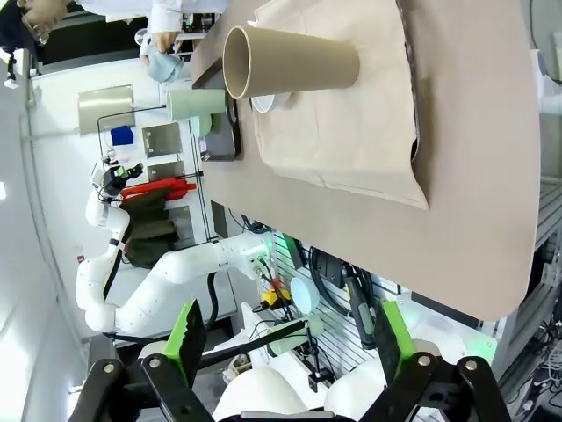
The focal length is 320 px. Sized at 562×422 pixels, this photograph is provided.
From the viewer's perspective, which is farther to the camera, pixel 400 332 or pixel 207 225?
pixel 207 225

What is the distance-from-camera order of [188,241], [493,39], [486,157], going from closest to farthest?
[493,39]
[486,157]
[188,241]

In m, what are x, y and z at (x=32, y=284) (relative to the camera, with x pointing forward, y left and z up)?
(2.767, 2.870, -0.752)

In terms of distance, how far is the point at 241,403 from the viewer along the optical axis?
0.383 meters

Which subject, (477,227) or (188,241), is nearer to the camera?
(477,227)

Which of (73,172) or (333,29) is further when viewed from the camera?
(73,172)

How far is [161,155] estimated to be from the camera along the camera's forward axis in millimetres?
4108

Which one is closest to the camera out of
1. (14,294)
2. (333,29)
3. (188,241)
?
(333,29)

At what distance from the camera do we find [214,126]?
3.178 ft

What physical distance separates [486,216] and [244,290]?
413.1cm

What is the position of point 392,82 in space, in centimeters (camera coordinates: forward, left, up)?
(33.3, -12.5, 15.8)

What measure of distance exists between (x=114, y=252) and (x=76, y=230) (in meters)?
3.324

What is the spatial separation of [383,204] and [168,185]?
3975mm

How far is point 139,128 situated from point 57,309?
103.51 inches

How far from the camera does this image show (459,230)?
0.313 meters

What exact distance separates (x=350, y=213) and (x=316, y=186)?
0.094 metres

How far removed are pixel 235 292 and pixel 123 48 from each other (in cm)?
386.3

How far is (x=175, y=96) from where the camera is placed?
747 mm

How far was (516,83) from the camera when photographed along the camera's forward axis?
213 millimetres

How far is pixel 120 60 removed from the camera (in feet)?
11.514

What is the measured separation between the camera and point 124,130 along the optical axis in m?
3.719

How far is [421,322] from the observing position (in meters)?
0.545

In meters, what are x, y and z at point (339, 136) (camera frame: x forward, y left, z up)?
(0.444, -0.078, 0.117)
